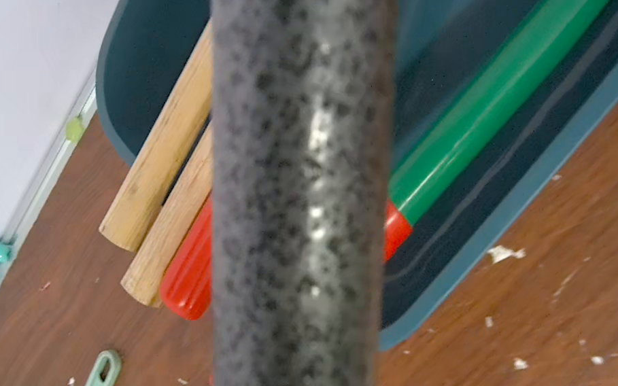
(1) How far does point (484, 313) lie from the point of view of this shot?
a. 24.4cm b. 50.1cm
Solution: a
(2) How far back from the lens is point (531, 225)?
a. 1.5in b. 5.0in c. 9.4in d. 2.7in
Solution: c
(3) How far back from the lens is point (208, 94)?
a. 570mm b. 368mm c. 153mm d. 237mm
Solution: d
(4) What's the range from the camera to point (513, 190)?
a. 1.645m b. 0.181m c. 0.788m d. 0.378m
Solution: b
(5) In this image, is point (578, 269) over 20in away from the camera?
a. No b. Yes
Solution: a
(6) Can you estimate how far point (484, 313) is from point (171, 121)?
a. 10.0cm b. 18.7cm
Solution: b
